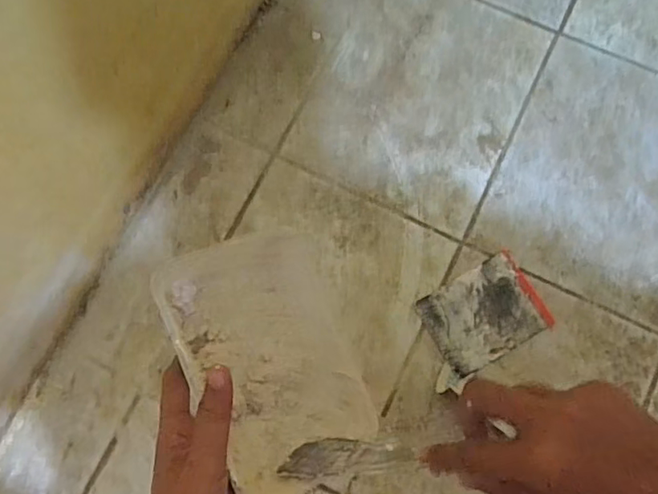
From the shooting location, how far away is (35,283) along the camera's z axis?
1.402ft

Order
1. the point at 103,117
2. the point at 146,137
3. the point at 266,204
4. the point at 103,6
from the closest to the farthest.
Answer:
the point at 103,6, the point at 103,117, the point at 146,137, the point at 266,204

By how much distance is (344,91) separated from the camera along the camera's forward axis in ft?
1.840

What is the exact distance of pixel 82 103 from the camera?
0.382m

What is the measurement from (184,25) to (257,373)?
0.290 metres

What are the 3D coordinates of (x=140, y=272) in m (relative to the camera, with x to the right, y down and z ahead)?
(-0.175, 0.023, 0.516)

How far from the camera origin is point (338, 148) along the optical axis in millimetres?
547

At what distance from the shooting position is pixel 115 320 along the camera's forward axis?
1.665 feet

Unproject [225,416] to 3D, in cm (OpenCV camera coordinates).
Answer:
(-6.1, 10.0, 33.0)

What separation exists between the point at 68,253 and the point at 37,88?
15.7cm

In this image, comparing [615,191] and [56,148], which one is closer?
[56,148]

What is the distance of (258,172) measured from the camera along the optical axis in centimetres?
54.2

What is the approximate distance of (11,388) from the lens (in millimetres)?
467

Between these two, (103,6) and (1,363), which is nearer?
(103,6)

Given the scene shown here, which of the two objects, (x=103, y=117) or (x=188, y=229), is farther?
(x=188, y=229)

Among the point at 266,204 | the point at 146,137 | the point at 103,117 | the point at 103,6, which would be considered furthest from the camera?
the point at 266,204

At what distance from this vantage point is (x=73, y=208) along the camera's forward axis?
43.0 centimetres

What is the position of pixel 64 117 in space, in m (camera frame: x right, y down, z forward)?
(-0.176, -0.086, 0.371)

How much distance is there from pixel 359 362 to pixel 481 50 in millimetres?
338

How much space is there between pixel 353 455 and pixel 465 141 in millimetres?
325

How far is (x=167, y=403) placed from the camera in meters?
0.362

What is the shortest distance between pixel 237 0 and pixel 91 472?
44.6 cm

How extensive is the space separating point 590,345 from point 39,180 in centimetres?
46.7
